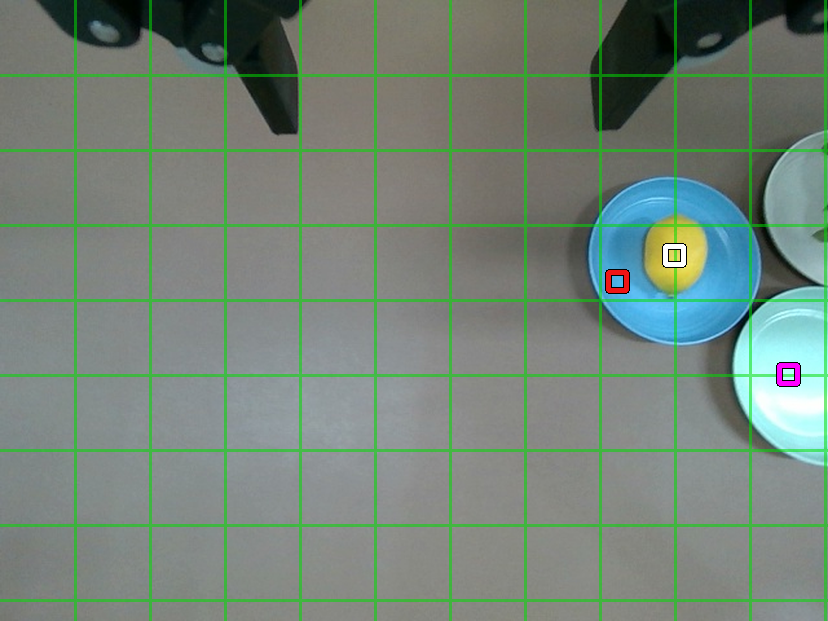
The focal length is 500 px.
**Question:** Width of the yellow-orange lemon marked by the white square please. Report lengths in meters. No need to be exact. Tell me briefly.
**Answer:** Close to 0.08 m.

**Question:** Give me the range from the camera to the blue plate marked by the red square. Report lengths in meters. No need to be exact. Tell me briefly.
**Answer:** Looks like 0.58 m.

